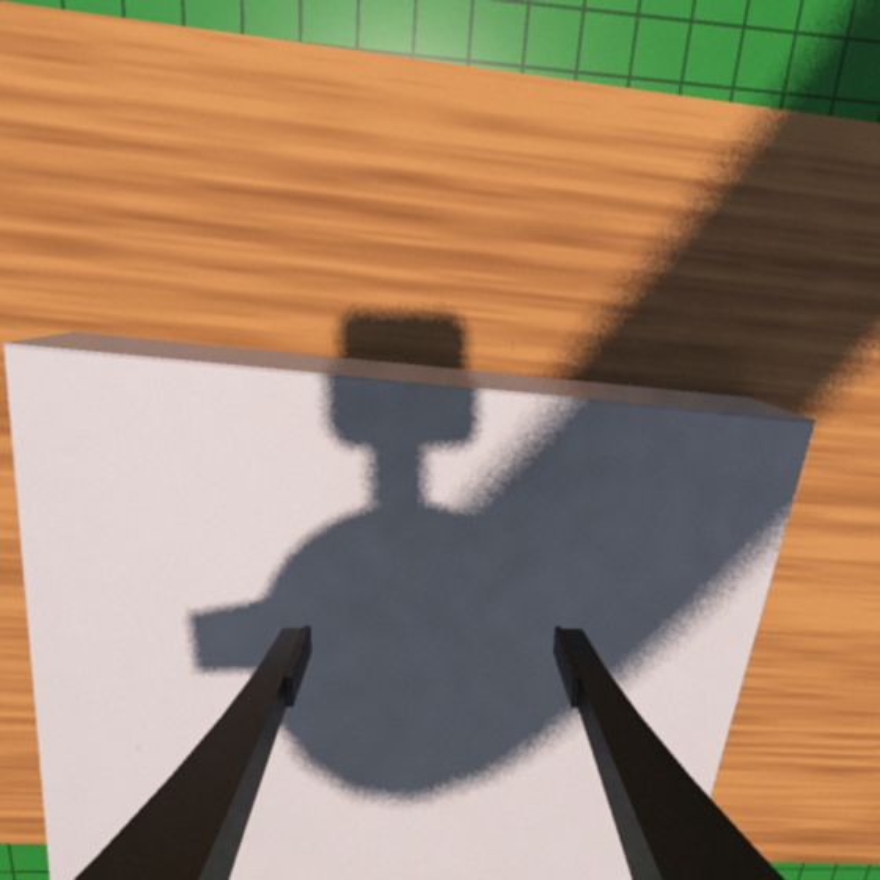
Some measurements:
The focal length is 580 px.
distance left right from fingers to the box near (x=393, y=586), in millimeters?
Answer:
Maybe 11mm to the left.
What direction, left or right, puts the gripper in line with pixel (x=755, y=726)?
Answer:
For pixel (x=755, y=726), it's right.
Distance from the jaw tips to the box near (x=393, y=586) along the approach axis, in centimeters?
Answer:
3.8cm forward.
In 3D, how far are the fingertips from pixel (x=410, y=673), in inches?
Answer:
Estimated at 2.1in.
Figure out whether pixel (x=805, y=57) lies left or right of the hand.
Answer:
Right, no doubt.
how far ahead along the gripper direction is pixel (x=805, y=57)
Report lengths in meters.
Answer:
0.076m more.
